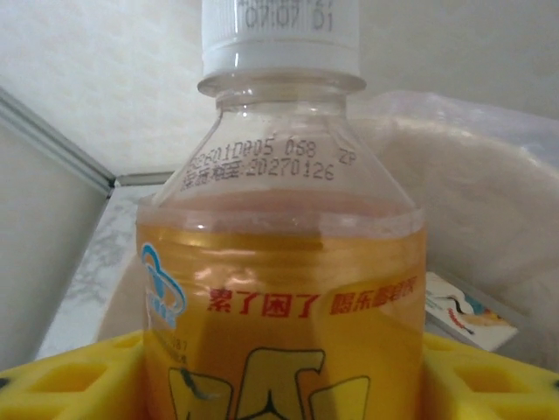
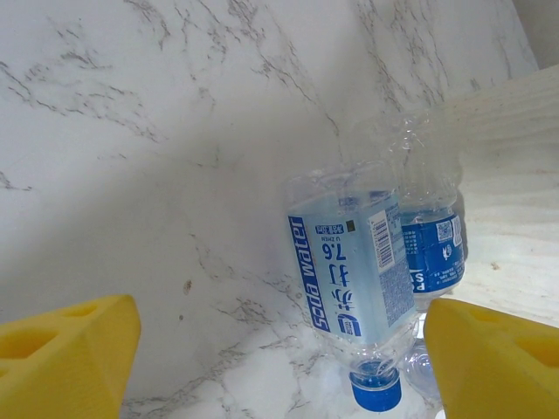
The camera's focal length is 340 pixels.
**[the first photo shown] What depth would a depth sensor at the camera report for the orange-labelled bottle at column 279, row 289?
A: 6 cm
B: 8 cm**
A

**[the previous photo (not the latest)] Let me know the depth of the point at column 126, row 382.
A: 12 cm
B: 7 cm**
B

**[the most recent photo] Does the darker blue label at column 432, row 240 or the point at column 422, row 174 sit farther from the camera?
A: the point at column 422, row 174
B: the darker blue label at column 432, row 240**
A

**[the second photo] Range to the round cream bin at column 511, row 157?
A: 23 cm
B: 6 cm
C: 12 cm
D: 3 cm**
A

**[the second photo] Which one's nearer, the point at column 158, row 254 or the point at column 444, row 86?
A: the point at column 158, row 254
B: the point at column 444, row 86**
A

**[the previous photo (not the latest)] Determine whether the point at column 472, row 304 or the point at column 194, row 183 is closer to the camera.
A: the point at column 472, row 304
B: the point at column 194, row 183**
B

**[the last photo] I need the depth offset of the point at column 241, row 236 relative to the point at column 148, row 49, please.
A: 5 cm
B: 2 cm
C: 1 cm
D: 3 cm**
D

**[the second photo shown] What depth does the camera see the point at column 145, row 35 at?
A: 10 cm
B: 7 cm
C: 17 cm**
C

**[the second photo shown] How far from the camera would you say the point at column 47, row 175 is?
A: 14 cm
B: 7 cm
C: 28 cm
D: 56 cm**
A

